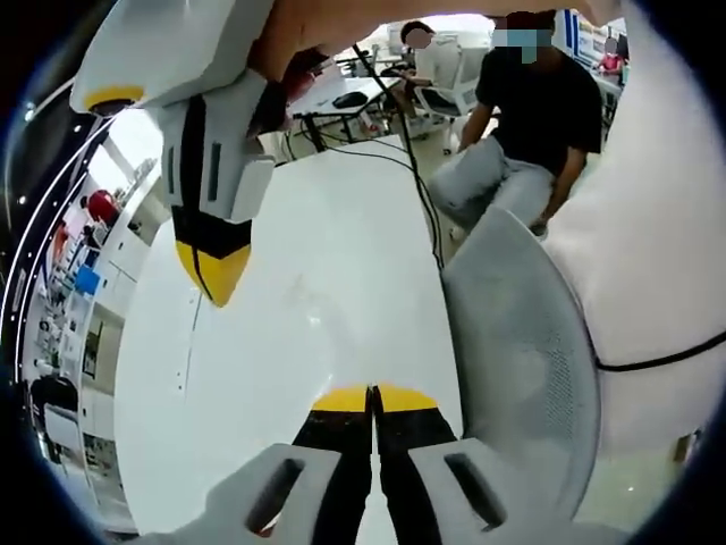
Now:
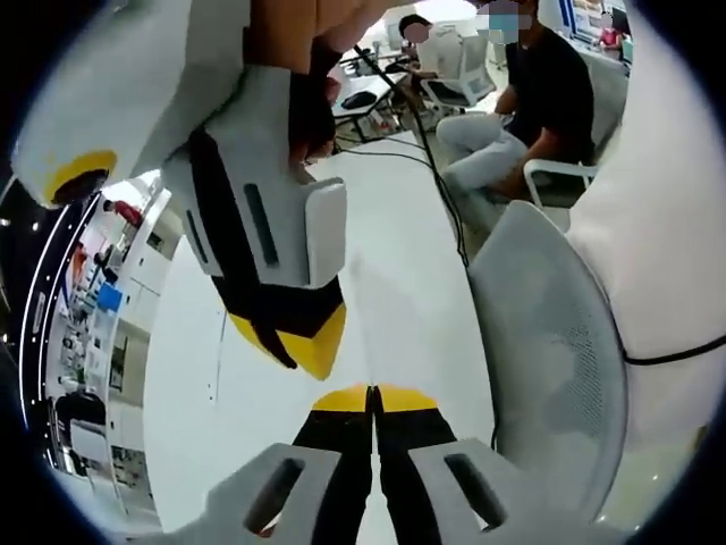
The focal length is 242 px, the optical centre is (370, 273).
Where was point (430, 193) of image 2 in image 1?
[410, 196]
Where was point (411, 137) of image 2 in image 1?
[397, 141]
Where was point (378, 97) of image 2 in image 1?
[369, 98]
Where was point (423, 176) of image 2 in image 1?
[405, 179]
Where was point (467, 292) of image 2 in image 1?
[440, 294]
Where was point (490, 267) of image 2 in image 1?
[465, 270]
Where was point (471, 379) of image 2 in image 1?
[440, 381]
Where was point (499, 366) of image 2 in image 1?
[469, 369]
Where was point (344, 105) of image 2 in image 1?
[335, 103]
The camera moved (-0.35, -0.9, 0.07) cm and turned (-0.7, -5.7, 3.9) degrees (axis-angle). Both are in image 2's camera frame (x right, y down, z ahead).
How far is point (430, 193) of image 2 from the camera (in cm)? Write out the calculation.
In image 1: (410, 196)
Lens distortion: small
With the camera's turn undone = (410, 196) rotated by (0.7, 5.7, -3.9) degrees = (430, 188)
Disparity in y = 188 - 193 = -5 px, too small to triangulate
Depth by eye ≈ 48.8 cm
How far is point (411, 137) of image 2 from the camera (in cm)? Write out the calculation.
In image 1: (397, 141)
Lens distortion: too large to triangulate
Depth by eye ≈ 61.6 cm
